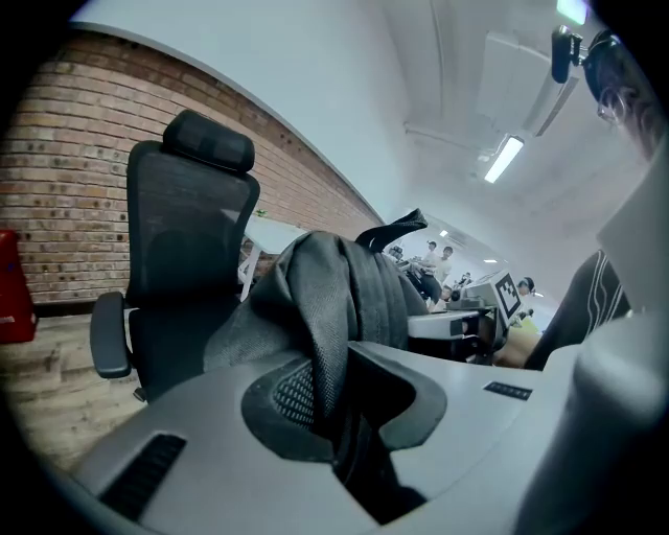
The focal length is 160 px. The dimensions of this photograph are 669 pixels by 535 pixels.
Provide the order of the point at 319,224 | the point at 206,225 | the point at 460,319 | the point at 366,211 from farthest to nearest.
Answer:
the point at 366,211 → the point at 319,224 → the point at 206,225 → the point at 460,319

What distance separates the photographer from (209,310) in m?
0.55

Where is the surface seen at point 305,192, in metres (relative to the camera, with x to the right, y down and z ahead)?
(-0.271, -0.689, 1.392)

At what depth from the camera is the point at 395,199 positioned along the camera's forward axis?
297.1 centimetres

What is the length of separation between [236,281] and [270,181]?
80.2 centimetres

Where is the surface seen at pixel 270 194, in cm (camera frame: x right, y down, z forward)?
(-50.2, -55.6, 112.2)

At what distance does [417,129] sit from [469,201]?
6.237 ft

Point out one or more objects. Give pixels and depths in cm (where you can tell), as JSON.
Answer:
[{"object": "chair", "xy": [188, 261], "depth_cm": 47.7}, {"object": "backpack", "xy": [336, 281]}]

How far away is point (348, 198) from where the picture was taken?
1972 mm

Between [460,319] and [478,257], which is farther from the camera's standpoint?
[478,257]

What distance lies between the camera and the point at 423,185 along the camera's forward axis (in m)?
3.09

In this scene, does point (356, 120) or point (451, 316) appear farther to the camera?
point (356, 120)

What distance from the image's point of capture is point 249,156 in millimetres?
504

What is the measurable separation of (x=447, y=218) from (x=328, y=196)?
2.91m

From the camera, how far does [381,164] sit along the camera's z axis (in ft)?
6.13

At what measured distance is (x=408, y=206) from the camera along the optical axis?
11.631 ft

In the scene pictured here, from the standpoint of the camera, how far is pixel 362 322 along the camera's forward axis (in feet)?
0.39

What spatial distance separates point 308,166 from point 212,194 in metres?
0.99
